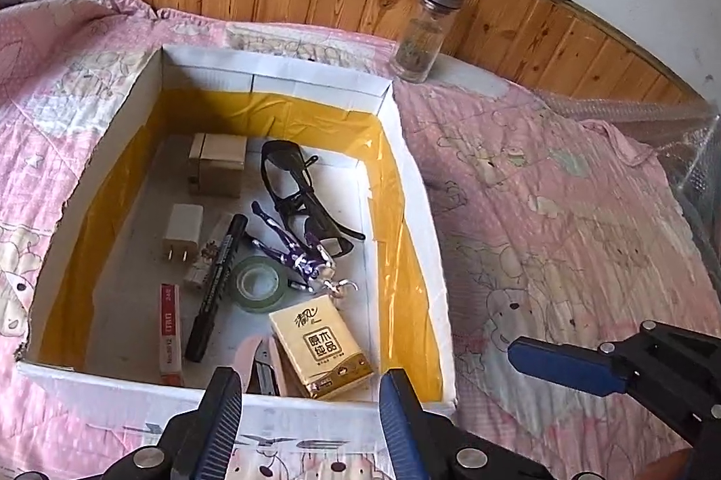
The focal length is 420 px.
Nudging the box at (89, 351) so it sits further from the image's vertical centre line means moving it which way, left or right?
left
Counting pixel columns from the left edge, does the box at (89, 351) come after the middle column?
no
